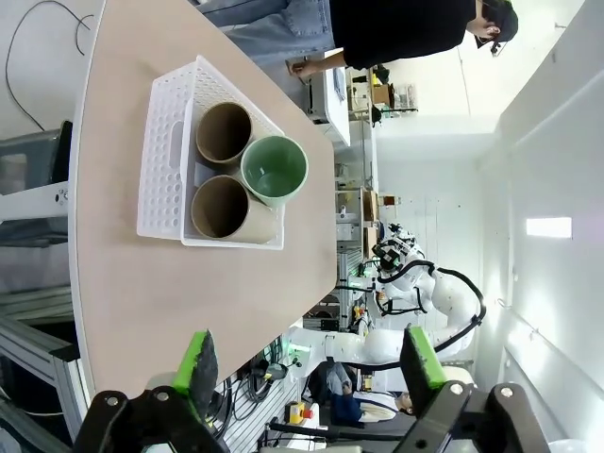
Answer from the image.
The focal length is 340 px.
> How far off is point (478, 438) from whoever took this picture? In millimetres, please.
around 87 millimetres
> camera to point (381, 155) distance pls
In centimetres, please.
around 498 centimetres
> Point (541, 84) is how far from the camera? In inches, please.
around 95 inches
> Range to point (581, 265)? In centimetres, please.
around 191 centimetres
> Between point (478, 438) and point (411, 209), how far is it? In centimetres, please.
around 521 centimetres
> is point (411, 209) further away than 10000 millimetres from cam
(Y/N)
N
